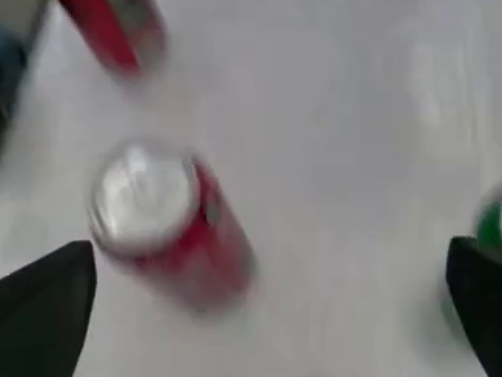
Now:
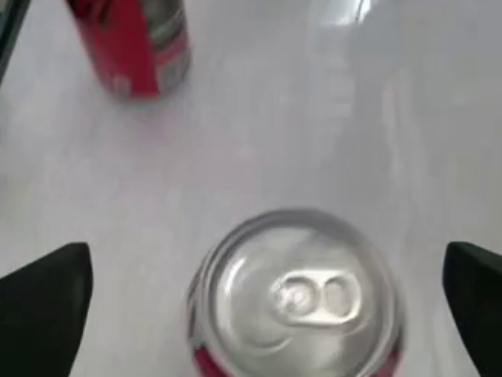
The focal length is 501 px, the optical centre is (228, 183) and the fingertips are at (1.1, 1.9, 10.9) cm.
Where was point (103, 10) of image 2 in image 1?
[88, 12]
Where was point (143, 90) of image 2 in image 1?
[127, 63]
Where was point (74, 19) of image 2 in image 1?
[71, 19]
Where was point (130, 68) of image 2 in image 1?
[113, 49]
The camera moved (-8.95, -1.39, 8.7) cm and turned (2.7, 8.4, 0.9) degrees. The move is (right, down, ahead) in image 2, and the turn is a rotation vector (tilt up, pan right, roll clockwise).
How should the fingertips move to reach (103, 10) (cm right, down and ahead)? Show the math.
Same point in image 1: (88, 12)
Lens distortion: small
Without the rotation = (88, 12) rotated by (-2.7, -8.4, -0.9) degrees = (5, 32)
Disparity in x = 5 - 103 = -98 px
Pixels from centre = 5 - 228 = -223 px
Depth = (focal length * move right - pixels from centre * move ahead) / disparity = (501 * (-8.95) - (-223) * 8.7) / (-98) = (-4483.95 - (-1940.1)) / (-98) = -2543.85 / (-98) = 26.0 cm
Right of the camera = (x - centre x) * depth / focal length = (103 - 228) * 26.0 / 501 = -6.5 cm
Down from the camera = (y - centre y) * depth / focal length = (10 - 183) * 26.0 / 501 = -9.0 cm
From the fingertips = (right, down, depth) - fingertips = (-6.5, -9.0, 26.0) - (1.1, 1.9, 10.9) = (-7.6, -10.9, 15.1) cm
Between the fingers? no
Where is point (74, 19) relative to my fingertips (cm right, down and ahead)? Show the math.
Same point in image 1: (71, 19)
Lens distortion: small
Without the rotation = (71, 19) rotated by (-2.7, -8.4, -0.9) degrees = (-14, 39)
Disparity in x = -14 - 74 = -88 px
Pixels from centre = -14 - 228 = -242 px
Depth = (focal length * move right - pixels from centre * move ahead) / disparity = (501 * (-8.95) - (-242) * 8.7) / (-88) = (-4483.95 - (-2105.4)) / (-88) = -2378.55 / (-88) = 27.0 cm
Right of the camera = (x - centre x) * depth / focal length = (74 - 228) * 27.0 / 501 = -8.3 cm
Down from the camera = (y - centre y) * depth / focal length = (19 - 183) * 27.0 / 501 = -8.8 cm
From the fingertips = (right, down, depth) - fingertips = (-8.3, -8.8, 27.0) - (1.1, 1.9, 10.9) = (-9.4, -10.7, 16.1) cm
Between the fingers? no
